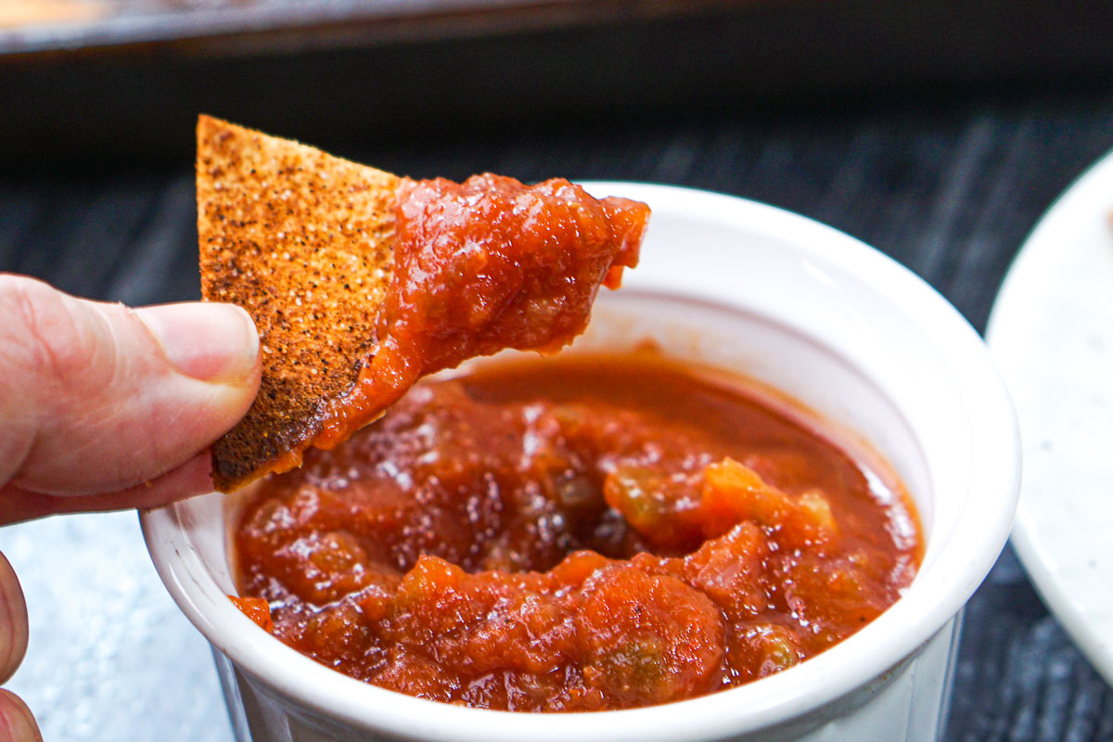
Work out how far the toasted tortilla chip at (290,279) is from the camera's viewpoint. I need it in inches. 7.4 in.
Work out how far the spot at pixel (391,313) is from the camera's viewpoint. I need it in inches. 7.3 in.
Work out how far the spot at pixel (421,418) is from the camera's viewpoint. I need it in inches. 8.5 in.
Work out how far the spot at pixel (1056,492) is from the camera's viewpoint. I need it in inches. 8.8 in.
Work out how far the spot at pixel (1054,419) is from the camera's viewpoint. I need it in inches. 9.2 in.
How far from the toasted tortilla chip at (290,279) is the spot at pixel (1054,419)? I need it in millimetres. 104 mm.
